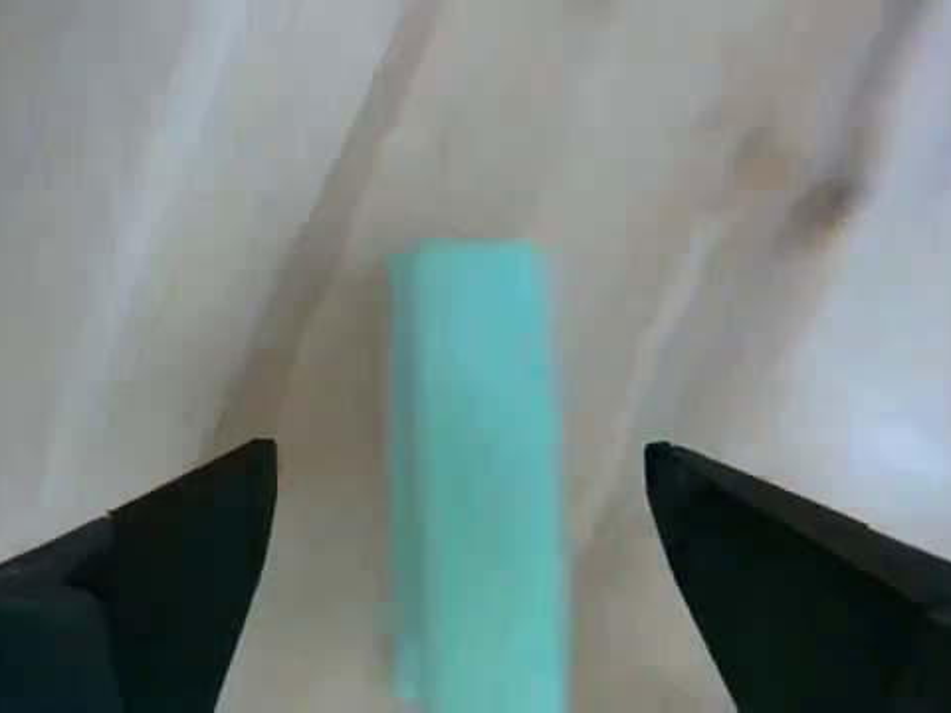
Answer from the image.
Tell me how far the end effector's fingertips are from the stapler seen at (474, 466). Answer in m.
0.059 m
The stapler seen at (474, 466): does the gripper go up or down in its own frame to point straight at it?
down
